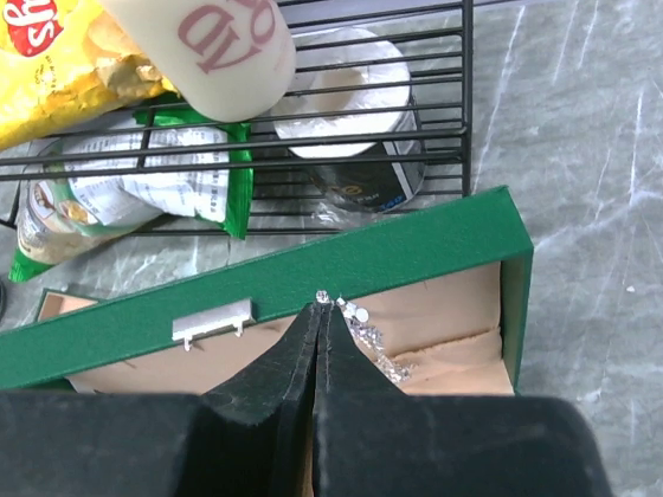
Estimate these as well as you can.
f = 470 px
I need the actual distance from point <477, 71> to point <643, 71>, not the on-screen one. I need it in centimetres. 13.4 centimetres
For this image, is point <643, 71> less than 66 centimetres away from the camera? yes
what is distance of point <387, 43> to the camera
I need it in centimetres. 31.1 centimetres
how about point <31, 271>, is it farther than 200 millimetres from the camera yes
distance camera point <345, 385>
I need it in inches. 3.3 inches
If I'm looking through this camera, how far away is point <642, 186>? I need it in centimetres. 35.9 centimetres
